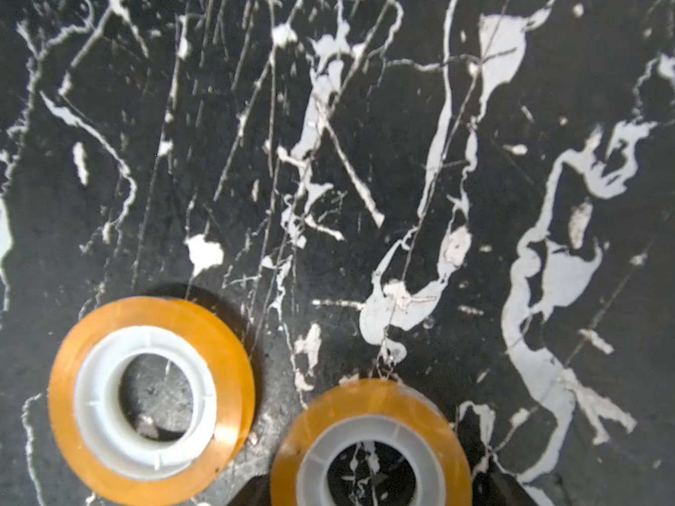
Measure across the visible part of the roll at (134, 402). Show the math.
True size ~ 5.6 cm
Opposite edges: (48, 402), (254, 402)
Size in the image = 254 - 48 = 206 px
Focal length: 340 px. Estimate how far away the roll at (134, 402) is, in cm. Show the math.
Depth = focal length * true size / size in the image = 340 * 5.6 / 206 = 9.2 cm
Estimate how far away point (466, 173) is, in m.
0.10
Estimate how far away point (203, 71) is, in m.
0.10
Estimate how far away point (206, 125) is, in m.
0.10
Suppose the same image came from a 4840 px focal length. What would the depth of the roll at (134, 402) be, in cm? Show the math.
Depth = focal length * true size / size in the image = 4840 * 5.6 / 206 = 131.6 cm
